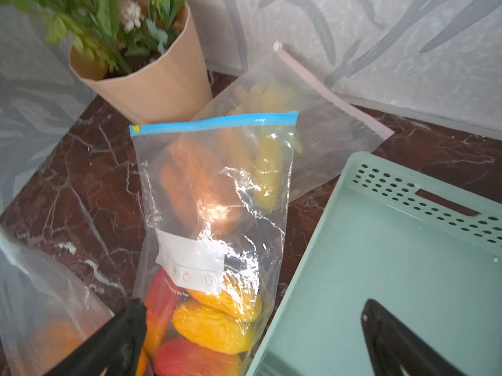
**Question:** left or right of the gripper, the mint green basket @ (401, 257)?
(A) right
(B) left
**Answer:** (A) right

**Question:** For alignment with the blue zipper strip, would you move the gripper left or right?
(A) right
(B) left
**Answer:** (B) left

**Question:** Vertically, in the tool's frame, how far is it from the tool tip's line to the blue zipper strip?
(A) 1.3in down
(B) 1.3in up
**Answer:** (B) 1.3in up

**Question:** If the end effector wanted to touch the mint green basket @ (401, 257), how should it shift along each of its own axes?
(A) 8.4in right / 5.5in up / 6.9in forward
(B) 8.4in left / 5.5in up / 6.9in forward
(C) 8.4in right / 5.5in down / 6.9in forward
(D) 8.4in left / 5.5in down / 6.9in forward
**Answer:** (C) 8.4in right / 5.5in down / 6.9in forward

